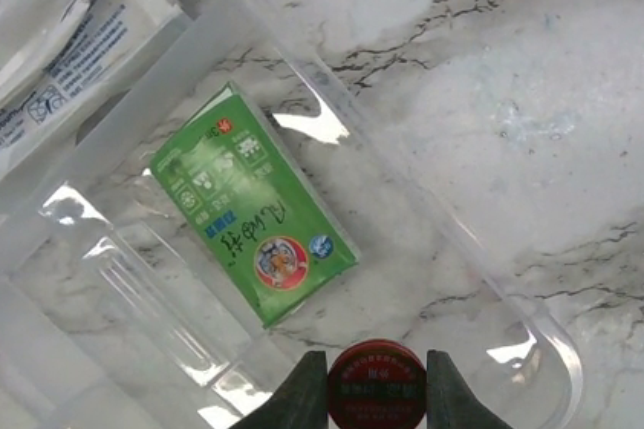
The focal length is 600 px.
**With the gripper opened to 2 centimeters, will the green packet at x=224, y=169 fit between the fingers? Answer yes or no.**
No

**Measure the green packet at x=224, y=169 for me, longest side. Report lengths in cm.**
5.7 centimeters

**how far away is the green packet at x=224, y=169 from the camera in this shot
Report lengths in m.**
0.162 meters

